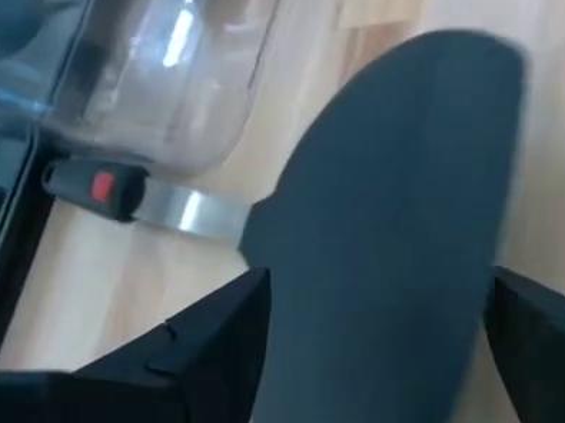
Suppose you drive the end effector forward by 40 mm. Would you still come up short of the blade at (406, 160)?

No

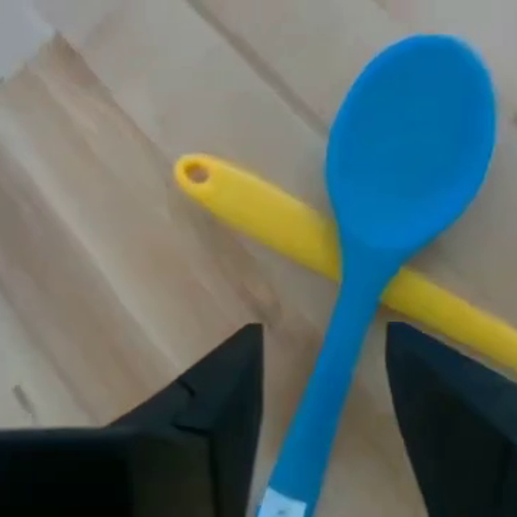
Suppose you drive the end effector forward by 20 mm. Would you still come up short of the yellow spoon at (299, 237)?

Yes

